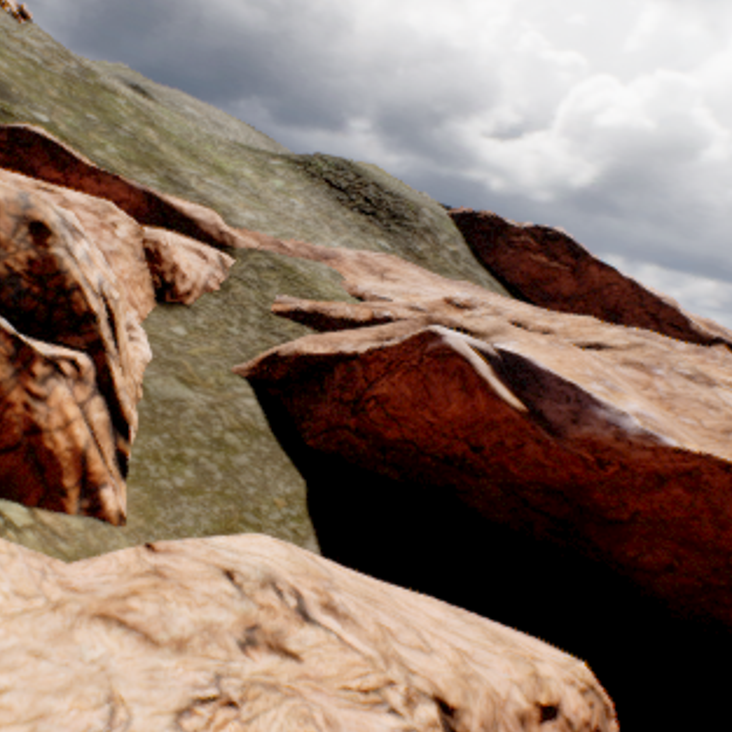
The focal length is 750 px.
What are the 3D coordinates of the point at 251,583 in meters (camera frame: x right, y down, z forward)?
(-2.16, 3.92, 13.87)

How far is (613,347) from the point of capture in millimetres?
33970

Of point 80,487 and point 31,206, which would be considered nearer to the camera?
point 80,487

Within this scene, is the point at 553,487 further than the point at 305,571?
Yes

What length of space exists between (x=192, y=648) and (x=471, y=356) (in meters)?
14.2

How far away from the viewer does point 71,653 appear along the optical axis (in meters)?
11.0

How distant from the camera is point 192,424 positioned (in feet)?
76.9

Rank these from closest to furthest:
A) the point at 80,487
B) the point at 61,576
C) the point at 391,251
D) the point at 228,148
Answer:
the point at 61,576 < the point at 80,487 < the point at 391,251 < the point at 228,148

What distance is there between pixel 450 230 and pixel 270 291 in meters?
36.1

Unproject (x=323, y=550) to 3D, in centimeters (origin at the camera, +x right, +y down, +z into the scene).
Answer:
(-127, 498, 2101)

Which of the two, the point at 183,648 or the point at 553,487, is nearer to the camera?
the point at 183,648

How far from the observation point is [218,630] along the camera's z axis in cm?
1255

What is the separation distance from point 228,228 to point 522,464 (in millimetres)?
21732

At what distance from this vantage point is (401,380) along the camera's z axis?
2420 cm

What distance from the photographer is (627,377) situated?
3120cm

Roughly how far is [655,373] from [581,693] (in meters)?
17.8

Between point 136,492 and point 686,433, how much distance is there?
735 inches

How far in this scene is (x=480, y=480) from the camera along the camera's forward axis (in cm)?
2573

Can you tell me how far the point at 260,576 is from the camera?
1417 centimetres

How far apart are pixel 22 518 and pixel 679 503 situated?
61.3 feet

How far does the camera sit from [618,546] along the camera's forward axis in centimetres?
2560

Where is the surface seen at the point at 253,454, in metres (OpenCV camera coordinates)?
(-3.63, 2.73, 23.56)

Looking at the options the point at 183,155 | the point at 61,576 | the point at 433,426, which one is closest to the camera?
the point at 61,576
